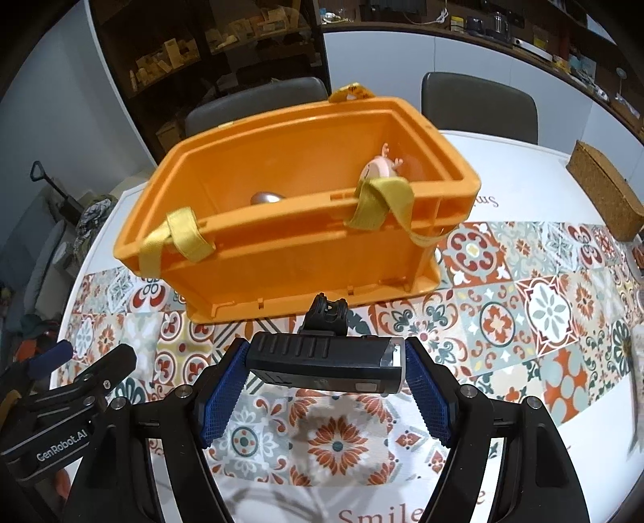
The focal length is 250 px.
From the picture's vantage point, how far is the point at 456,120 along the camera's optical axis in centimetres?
43.9

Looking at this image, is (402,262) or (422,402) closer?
(422,402)

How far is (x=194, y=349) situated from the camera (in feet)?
0.845

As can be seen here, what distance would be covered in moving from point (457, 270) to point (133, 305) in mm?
464

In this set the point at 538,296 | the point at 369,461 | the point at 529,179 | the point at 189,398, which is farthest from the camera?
the point at 529,179

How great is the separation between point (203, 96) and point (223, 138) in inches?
53.32

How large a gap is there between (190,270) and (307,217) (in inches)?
4.41

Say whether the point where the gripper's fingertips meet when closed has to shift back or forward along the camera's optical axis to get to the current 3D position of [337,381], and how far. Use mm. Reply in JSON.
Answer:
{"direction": "back", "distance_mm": 32}

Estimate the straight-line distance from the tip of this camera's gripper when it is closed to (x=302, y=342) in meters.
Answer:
0.029

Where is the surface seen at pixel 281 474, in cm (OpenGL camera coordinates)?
(-4.2, -18.7, -17.8)

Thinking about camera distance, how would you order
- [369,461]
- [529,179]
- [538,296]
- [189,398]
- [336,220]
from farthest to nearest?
[529,179] → [538,296] → [369,461] → [336,220] → [189,398]

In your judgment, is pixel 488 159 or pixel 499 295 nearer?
pixel 499 295

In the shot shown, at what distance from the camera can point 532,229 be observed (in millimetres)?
285

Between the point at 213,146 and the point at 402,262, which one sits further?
the point at 213,146

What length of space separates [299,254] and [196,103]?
121.5 centimetres

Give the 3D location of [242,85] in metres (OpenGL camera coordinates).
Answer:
(-0.405, 0.939, -0.894)

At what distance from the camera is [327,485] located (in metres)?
0.169

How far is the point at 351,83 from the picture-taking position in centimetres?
66.6

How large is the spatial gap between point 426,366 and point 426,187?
0.106 m

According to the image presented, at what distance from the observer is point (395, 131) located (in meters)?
0.240

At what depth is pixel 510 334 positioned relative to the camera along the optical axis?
8.50 inches

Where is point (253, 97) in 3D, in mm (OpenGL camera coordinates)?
(-175, 434, -467)

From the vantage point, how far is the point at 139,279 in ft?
1.087

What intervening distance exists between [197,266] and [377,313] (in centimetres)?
18.0

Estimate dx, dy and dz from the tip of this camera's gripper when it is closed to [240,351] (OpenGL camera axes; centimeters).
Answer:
(-3.8, 0.4, 2.9)

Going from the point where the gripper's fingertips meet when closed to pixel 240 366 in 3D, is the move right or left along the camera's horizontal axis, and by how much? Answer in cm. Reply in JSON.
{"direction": "left", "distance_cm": 3.8}

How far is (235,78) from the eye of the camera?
916mm
